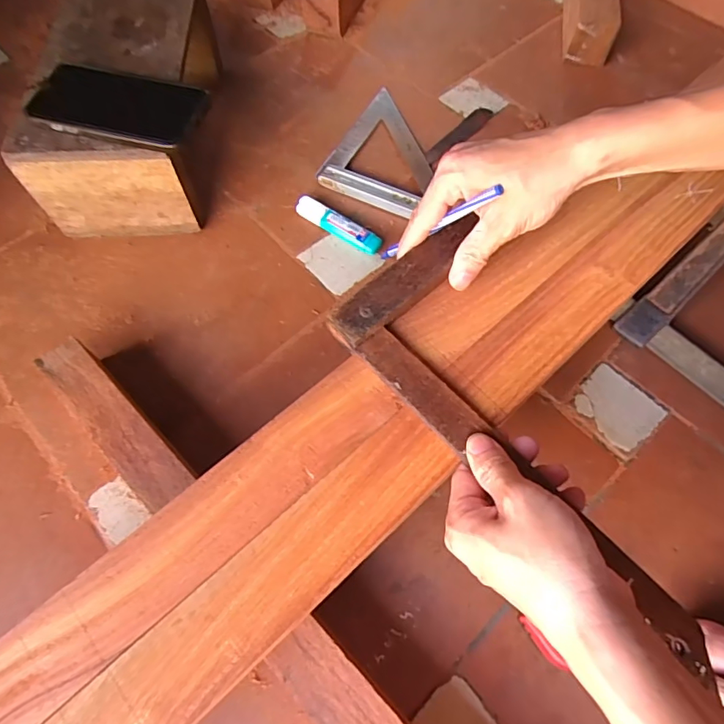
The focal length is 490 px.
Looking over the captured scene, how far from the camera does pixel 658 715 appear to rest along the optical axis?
199 mm

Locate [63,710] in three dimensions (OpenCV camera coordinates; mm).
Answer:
(-165, 192, 268)

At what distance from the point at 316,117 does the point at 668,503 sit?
580mm

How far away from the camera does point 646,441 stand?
446mm

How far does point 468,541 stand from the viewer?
279 mm

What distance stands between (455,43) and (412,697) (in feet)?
2.628

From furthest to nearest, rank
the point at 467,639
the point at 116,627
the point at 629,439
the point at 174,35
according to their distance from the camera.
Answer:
the point at 174,35
the point at 629,439
the point at 467,639
the point at 116,627

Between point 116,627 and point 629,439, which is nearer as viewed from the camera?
point 116,627

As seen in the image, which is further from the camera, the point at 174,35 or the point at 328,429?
the point at 174,35

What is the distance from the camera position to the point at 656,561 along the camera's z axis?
398mm

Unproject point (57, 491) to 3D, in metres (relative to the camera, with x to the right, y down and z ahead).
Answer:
(-0.265, 0.113, 0.422)

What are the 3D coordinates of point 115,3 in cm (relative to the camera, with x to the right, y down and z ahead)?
(-26.8, -38.9, 52.7)

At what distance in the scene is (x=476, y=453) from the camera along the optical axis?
315mm

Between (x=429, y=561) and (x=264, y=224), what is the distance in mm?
394

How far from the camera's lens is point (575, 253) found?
0.405 m

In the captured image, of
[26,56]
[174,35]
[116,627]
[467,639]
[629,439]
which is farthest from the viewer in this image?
[26,56]

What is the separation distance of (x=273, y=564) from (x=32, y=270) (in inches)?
17.01

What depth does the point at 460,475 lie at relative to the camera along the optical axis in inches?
12.65

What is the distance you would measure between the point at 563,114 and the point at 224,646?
68.8 cm

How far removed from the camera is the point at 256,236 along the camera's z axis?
545mm

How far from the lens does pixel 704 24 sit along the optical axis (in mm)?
708

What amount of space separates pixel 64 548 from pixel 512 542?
0.363m

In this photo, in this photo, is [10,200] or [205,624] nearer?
[205,624]
